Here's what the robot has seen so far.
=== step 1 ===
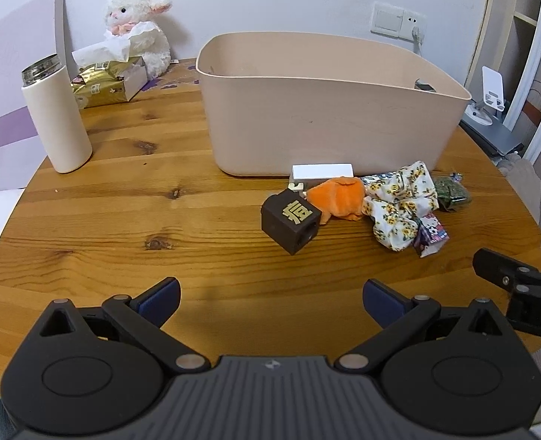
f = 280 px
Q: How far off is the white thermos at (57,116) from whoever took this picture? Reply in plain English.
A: The depth of the white thermos at (57,116) is 24.1 cm.
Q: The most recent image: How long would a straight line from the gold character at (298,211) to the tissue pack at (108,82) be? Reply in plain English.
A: The 3D distance between the gold character at (298,211) and the tissue pack at (108,82) comes to 43.5 cm.
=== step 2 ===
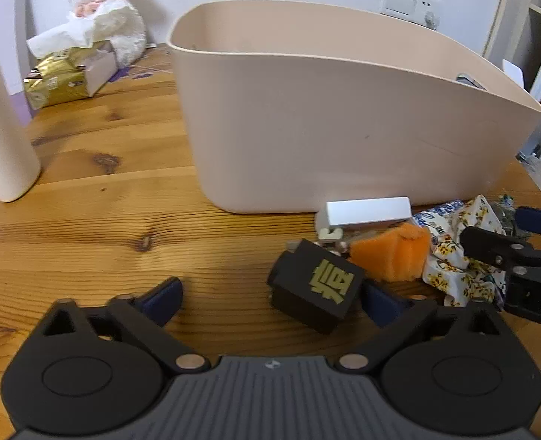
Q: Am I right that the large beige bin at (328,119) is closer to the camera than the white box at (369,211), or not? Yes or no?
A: Yes
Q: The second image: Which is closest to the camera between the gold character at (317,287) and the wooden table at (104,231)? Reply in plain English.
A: The nearer to the camera, of the gold character at (317,287) and the wooden table at (104,231), is the gold character.
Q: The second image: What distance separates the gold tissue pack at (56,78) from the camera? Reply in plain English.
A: The gold tissue pack at (56,78) is at a depth of 27.4 cm.
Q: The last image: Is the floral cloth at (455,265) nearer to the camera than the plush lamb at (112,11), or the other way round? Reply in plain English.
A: Checking the plush lamb at (112,11) against the floral cloth at (455,265), the one with less depth is the floral cloth.
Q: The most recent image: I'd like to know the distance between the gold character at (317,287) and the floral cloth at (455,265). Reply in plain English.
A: A straight line from the gold character at (317,287) to the floral cloth at (455,265) would be 9.5 cm long.
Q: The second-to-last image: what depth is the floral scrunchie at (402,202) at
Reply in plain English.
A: The distance between the lens and the floral scrunchie at (402,202) is 22.5 cm.
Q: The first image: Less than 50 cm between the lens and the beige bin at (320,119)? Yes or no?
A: Yes
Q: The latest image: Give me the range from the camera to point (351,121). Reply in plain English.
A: The distance between the lens and point (351,121) is 12.5 cm.
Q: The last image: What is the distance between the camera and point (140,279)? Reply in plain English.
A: The picture puts point (140,279) at a depth of 15.9 cm.
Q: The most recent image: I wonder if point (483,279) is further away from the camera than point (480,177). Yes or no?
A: No
